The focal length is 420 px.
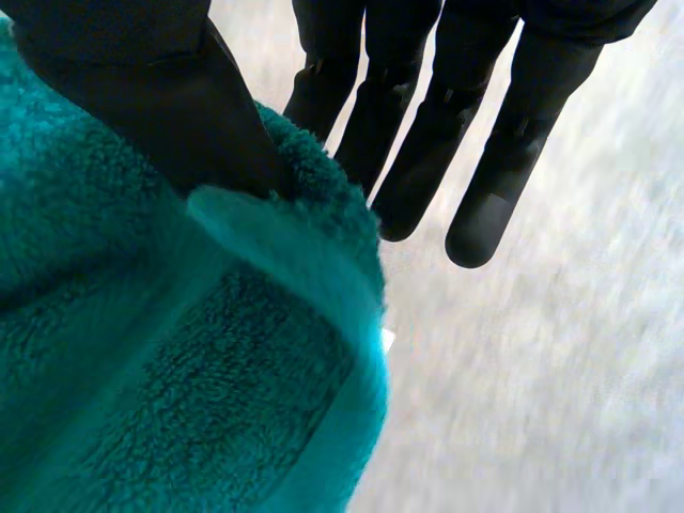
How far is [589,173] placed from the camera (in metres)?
0.629

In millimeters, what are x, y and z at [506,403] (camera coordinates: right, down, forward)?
(244, 219, 610)

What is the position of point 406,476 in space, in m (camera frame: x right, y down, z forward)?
(0.099, 0.324, 0.608)

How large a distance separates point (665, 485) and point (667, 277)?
29.6 cm

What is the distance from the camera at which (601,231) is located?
2.043ft

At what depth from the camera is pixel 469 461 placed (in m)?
0.606

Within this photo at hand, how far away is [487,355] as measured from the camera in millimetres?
616

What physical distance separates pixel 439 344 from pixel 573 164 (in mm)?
339

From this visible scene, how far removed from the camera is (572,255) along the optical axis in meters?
0.622

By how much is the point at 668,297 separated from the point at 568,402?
0.214 metres

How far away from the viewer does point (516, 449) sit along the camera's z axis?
60.5 cm

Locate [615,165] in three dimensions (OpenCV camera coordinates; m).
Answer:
(0.417, -0.132, 0.628)

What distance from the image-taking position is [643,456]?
0.597 metres

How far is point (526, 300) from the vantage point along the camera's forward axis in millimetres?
620

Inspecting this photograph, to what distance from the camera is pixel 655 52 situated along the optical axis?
2.088 feet

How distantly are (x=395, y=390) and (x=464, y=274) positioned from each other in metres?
0.199

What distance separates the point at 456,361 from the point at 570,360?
16.5cm

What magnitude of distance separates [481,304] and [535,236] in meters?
0.130
